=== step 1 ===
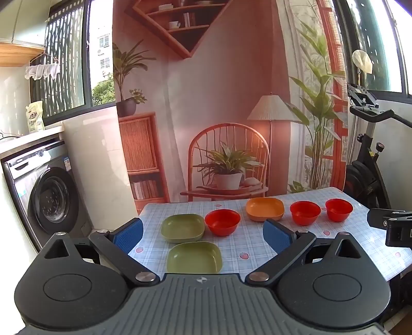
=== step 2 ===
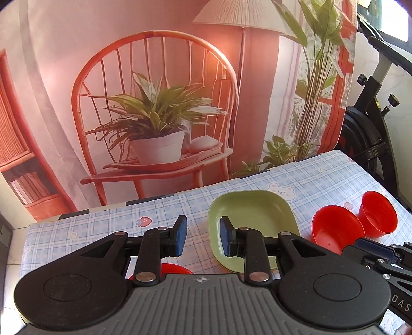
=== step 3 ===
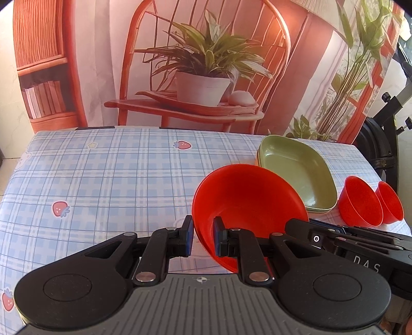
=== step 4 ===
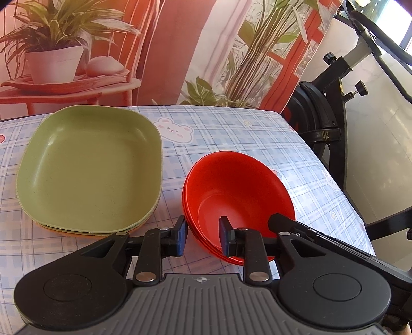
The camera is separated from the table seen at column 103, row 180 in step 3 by 253mm.
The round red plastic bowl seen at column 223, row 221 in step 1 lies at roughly 659mm from the camera.
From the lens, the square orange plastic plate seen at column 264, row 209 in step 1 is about 721mm away.
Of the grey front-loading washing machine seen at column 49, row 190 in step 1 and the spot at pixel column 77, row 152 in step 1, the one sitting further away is the spot at pixel column 77, row 152 in step 1.
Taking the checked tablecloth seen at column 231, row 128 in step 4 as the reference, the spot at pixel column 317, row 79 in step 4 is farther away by 246mm.
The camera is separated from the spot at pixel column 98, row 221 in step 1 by 1493mm.
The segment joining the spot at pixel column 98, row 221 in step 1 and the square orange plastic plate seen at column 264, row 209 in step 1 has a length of 1431mm.
